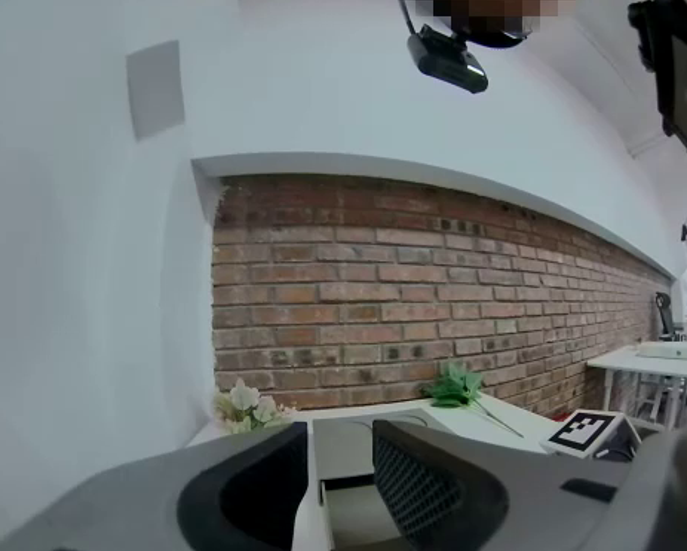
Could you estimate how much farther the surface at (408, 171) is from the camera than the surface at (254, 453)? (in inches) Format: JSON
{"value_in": 22.7}
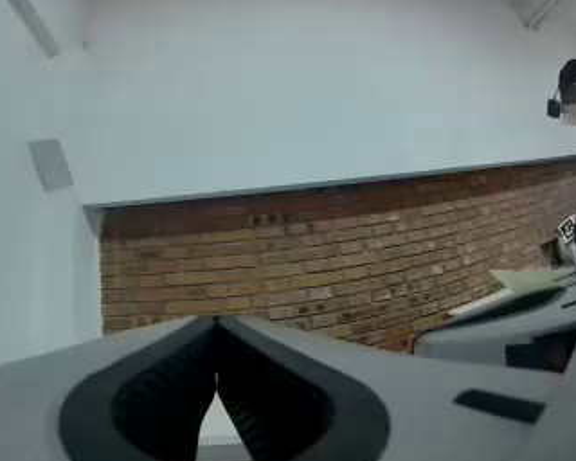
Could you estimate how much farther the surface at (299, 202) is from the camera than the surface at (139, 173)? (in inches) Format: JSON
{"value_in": 12.4}
